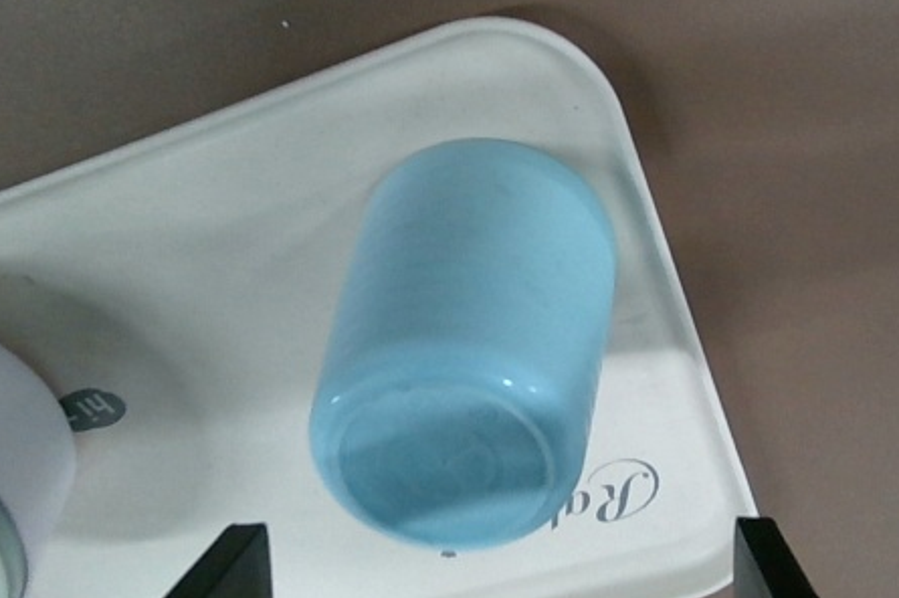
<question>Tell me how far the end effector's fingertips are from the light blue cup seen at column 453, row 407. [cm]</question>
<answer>4.0 centimetres</answer>
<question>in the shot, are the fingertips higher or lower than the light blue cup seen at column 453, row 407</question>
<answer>lower</answer>
